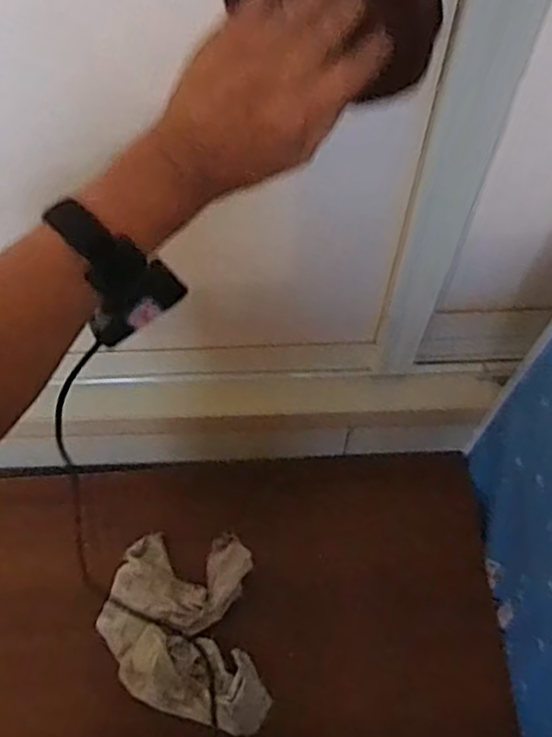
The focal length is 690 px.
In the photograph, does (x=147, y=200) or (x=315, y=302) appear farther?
(x=315, y=302)

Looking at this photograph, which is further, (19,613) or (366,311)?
(19,613)

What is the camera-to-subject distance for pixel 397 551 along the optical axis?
0.904 metres

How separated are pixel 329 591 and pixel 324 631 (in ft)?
0.165

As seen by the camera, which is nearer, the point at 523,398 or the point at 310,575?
the point at 523,398

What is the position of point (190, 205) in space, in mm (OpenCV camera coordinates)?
(-55, -104, 437)

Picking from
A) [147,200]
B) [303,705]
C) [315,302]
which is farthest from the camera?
[303,705]

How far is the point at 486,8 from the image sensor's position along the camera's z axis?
39.4 centimetres

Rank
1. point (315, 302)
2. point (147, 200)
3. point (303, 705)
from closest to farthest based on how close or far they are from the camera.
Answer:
1. point (147, 200)
2. point (315, 302)
3. point (303, 705)

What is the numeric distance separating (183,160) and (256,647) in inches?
28.44

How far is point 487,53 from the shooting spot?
1.371 feet

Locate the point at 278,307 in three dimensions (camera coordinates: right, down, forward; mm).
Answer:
(3, -65, 736)

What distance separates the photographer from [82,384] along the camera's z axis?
30.33 inches

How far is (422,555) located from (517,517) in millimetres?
170

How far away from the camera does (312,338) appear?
775mm

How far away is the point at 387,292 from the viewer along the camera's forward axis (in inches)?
26.66

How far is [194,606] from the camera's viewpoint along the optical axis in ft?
2.730

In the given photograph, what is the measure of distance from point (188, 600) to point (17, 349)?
1.717ft

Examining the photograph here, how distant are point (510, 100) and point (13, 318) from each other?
345mm

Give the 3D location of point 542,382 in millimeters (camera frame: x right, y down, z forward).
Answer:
(265, 13, 696)

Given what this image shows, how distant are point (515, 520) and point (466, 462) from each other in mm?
124

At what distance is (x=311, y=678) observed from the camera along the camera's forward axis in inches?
36.25

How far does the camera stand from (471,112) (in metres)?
0.462
